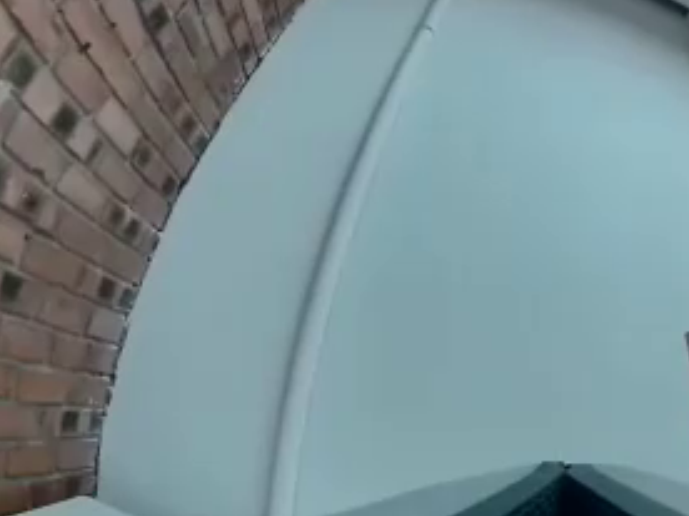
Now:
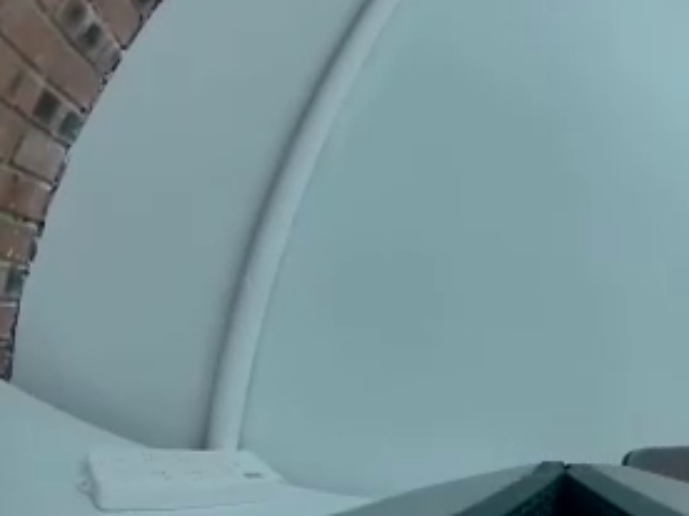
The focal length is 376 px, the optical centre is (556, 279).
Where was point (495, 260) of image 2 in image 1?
[480, 375]
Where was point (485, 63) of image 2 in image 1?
[454, 208]
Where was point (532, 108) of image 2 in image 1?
[498, 239]
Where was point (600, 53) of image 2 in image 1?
[553, 174]
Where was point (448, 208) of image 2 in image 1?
[436, 338]
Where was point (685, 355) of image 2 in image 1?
[667, 429]
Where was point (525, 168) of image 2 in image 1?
[497, 293]
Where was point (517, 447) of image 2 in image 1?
out of view
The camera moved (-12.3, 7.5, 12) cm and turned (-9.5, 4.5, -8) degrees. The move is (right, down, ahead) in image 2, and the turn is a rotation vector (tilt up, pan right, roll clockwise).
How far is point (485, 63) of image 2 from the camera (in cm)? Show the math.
In image 1: (454, 208)
Lens distortion: too large to triangulate
Depth by eye ≈ 62.0 cm
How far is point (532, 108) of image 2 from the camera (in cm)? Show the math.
In image 1: (498, 239)
Lens distortion: too large to triangulate
Depth by eye ≈ 65.4 cm
